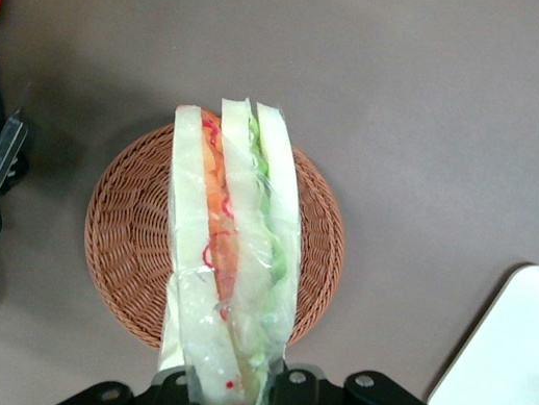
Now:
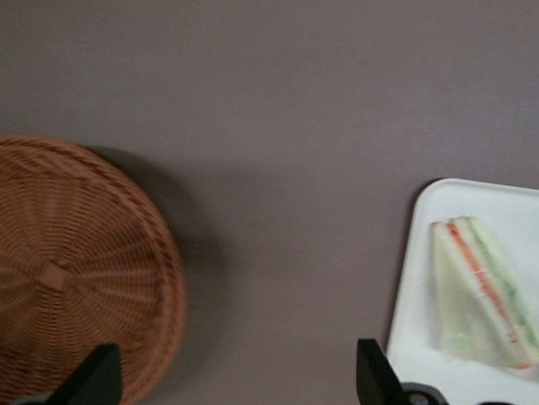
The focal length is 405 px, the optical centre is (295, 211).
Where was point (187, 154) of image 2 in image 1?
[361, 183]
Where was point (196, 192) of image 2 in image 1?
[355, 213]
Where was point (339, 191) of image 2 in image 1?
[460, 248]
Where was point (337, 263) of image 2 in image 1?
[436, 301]
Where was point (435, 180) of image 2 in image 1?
[529, 264]
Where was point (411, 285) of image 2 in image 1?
[481, 333]
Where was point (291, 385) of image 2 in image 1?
hidden
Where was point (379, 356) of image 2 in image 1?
on the gripper
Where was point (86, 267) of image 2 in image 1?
hidden
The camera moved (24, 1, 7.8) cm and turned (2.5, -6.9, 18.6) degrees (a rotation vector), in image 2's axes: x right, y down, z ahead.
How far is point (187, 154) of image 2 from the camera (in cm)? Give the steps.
Match in image 1: (361, 183)
Lens distortion: small
Without the rotation = (361, 183) rotated by (-2.5, 6.9, -18.6) degrees = (401, 172)
Disparity in x = 401 - 187 = 214 px
Pixels from centre = 401 - 295 = 106 px
Depth = (focal length * move right - pixels from centre * move ahead) / disparity = (405 * 24 - 106 * 7.8) / 214 = (9720 - 826.8) / 214 = 8893.2 / 214 = 41.6 cm
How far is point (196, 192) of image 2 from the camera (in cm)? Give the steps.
Match in image 1: (355, 213)
Lens distortion: small
Without the rotation = (355, 213) rotated by (-2.5, 6.9, -18.6) degrees = (405, 203)
Disparity in x = 405 - 196 = 209 px
Pixels from centre = 405 - 295 = 110 px
Depth = (focal length * move right - pixels from centre * move ahead) / disparity = (405 * 24 - 110 * 7.8) / 209 = (9720 - 858) / 209 = 8862 / 209 = 42.4 cm
